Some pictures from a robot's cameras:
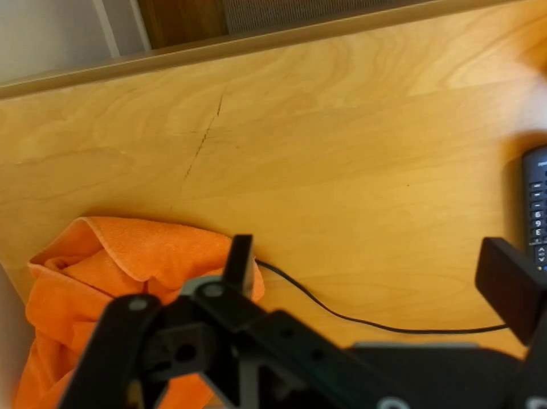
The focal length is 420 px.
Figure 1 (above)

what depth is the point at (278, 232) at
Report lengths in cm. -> 48.7 cm
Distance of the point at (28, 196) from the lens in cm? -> 50.2 cm
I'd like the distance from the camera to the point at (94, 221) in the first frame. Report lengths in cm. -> 48.1 cm
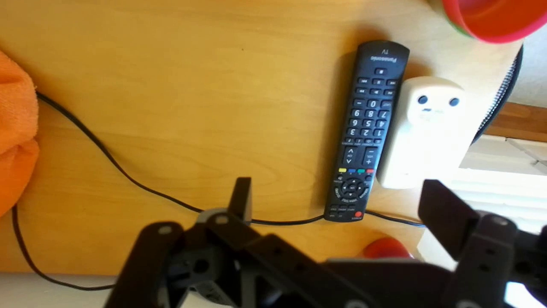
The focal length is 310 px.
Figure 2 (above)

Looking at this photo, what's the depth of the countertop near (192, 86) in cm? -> 31.3 cm
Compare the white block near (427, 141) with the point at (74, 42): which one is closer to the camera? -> the point at (74, 42)
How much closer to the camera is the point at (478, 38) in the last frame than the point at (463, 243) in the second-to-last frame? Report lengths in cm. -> 21.2 cm
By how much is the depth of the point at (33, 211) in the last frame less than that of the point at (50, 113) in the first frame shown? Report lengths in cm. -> 8.5 cm
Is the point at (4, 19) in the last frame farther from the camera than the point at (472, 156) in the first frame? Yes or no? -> no
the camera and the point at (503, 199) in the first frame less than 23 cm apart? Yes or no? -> no
